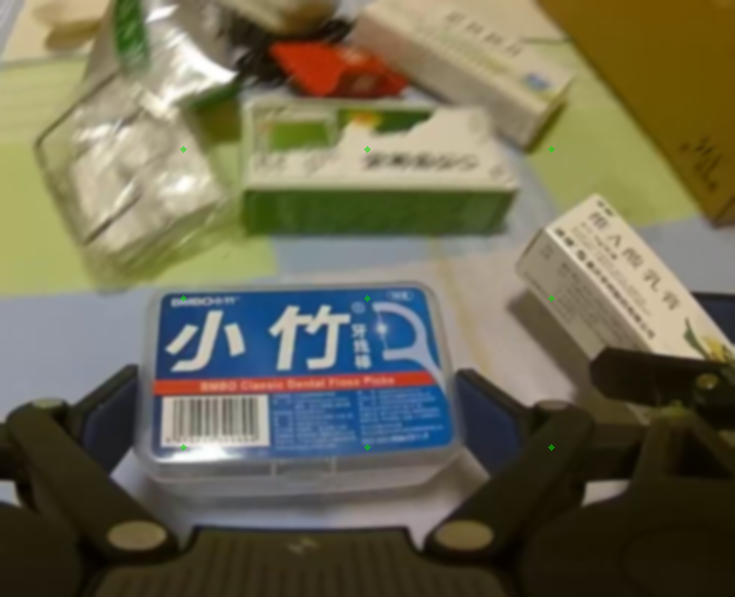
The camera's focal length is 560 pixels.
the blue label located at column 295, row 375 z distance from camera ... 13.7 centimetres
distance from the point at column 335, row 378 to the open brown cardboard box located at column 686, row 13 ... 29.5 centimetres
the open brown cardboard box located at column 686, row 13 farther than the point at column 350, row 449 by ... 12.6 centimetres
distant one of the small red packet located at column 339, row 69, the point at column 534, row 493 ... the small red packet located at column 339, row 69
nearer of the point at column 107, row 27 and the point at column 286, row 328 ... the point at column 286, row 328
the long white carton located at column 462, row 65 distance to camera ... 27.5 centimetres
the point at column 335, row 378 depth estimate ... 13.8 centimetres
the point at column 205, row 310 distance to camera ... 14.3 centimetres
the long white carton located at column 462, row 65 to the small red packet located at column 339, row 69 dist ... 6.7 centimetres
